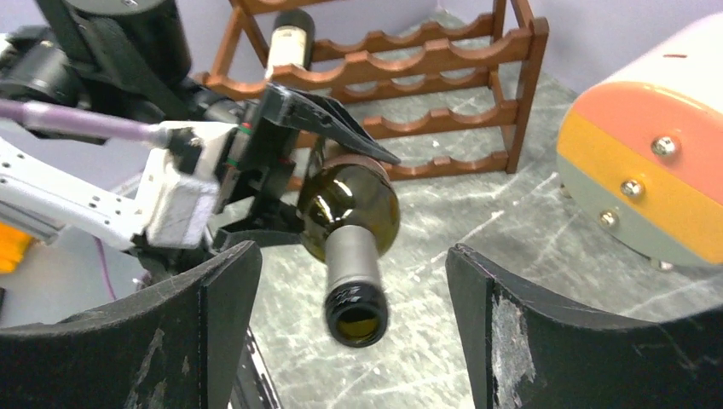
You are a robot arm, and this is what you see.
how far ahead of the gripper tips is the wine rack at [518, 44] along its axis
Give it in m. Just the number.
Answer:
0.326
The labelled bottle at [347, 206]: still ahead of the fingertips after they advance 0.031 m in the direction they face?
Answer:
Yes
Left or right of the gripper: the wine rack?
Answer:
right
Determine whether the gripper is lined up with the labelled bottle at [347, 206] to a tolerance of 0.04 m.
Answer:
No
